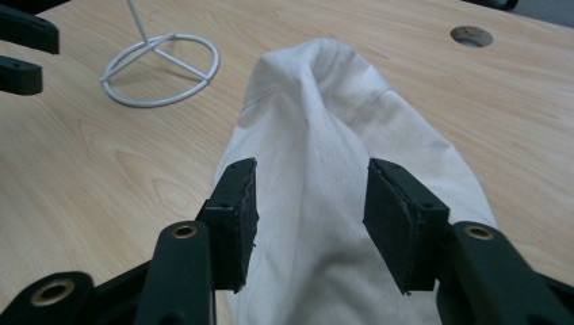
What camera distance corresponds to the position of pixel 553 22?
1.437 m

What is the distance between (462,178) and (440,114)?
92 millimetres

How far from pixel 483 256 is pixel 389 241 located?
0.028 meters

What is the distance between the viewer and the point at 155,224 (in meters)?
0.233

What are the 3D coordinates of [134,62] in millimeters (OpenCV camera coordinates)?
(-189, -123, 364)

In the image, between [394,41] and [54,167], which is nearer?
[54,167]

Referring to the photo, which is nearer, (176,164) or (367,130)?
(367,130)

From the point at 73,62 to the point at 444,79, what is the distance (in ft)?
1.473

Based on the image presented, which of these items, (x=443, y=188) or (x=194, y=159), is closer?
(x=443, y=188)

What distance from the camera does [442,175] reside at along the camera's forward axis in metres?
0.228

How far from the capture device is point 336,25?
0.398 meters

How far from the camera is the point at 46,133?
29.8 cm

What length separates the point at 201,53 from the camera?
0.369m

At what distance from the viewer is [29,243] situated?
0.227 metres

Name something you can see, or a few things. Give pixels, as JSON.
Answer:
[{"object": "cap", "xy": [318, 102]}]

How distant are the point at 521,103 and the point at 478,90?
0.136 feet

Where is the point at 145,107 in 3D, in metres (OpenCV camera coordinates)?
(-0.151, -0.058, 0.314)

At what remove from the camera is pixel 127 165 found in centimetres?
26.8
